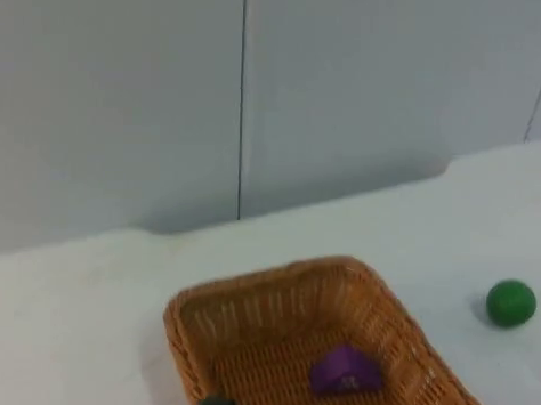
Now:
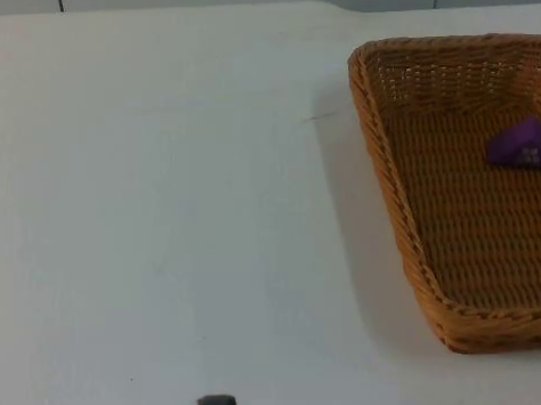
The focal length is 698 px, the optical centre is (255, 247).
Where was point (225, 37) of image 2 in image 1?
[35, 286]
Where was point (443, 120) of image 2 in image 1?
[265, 349]
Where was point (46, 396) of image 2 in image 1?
out of view
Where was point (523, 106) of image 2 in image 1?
[335, 322]
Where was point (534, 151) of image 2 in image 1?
[352, 378]
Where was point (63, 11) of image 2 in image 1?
out of view
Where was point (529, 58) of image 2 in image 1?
[330, 280]
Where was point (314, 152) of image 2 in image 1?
out of view
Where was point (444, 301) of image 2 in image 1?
out of view
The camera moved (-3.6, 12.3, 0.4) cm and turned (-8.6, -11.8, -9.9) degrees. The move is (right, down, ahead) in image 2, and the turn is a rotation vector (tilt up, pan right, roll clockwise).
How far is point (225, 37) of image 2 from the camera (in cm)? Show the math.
In image 1: (35, 286)
Lens distortion: small
Corrected for the turn = (35, 286) rotated by (8.6, 11.8, 9.9) degrees = (190, 157)
Shift in y = 157 - 37 = 120 px
Pixels from centre = 157 - 247 = -90 px
Depth = (focal length * move down - pixels from centre * move ahead) / shift = (698 * 12.3 - (-90) * 0.4) / 120 = (8585.4 - (-36)) / 120 = 8621.4 / 120 = 71.8 cm
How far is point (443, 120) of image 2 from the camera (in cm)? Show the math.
In image 1: (265, 349)
Lens distortion: small
Corrected for the turn = (265, 349) rotated by (8.6, 11.8, 9.9) degrees = (401, 258)
Shift in y = 258 - 120 = 138 px
Pixels from centre = 258 - 247 = 11 px
Depth = (focal length * move down - pixels from centre * move ahead) / shift = (698 * 12.3 - 11 * 0.4) / 138 = (8585.4 - 4.4) / 138 = 8581 / 138 = 62.2 cm
